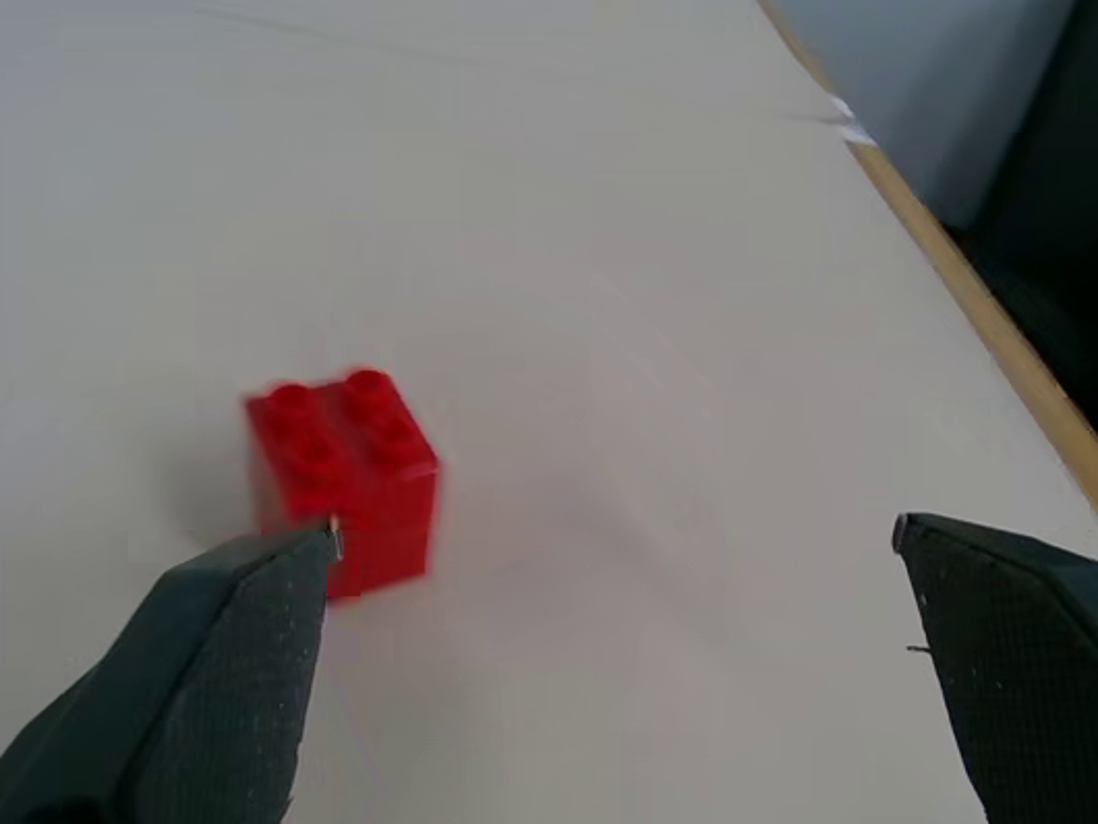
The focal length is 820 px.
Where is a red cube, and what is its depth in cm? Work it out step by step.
Position in the image: (340, 450)
Edge pixels: (328, 384), (367, 591)
Apparent span = √((367 - 328)² + (591 - 384)²) = 211 px
True span ≈ 4.4 cm
Depth = focal length · true span / apparent span = 820 · 4.4 / 211 = 17.1 cm
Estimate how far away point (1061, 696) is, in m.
0.070
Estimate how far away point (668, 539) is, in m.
0.204
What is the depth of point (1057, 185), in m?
0.832
